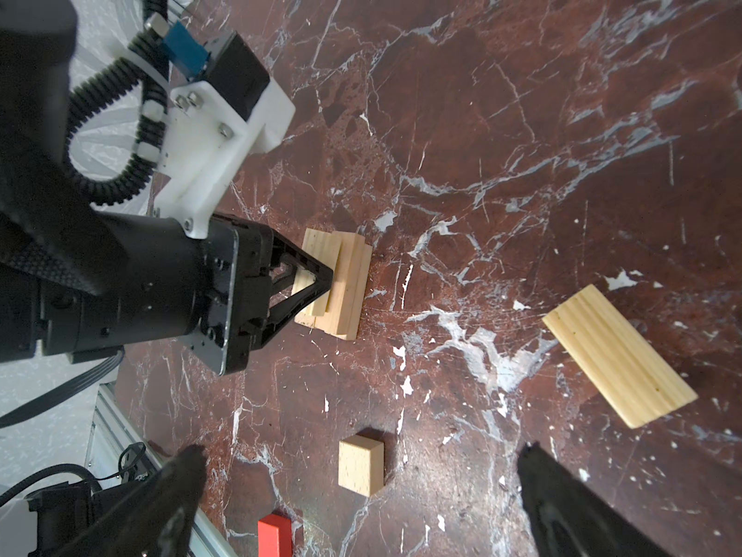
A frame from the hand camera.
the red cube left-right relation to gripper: left
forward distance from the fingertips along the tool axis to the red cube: 0.095 meters
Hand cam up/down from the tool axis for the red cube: down
